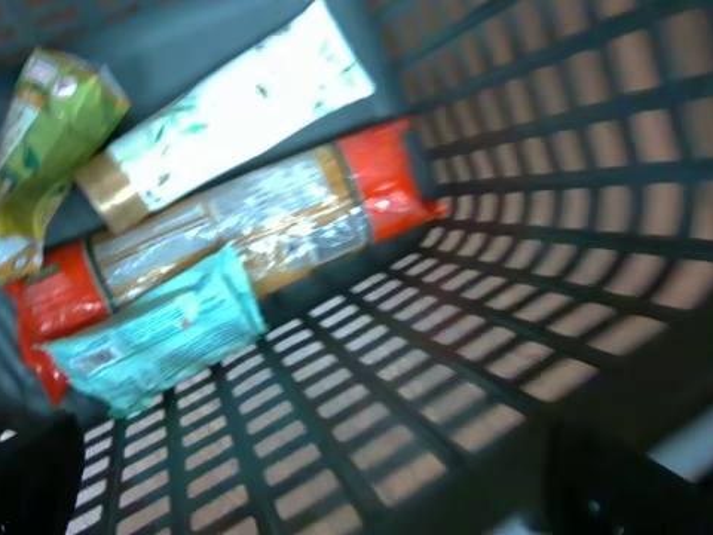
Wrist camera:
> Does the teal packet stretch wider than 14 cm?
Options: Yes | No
No
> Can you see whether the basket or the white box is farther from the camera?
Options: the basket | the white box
the white box
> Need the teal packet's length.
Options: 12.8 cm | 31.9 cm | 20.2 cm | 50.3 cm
12.8 cm
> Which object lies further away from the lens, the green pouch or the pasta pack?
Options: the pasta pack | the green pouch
the pasta pack
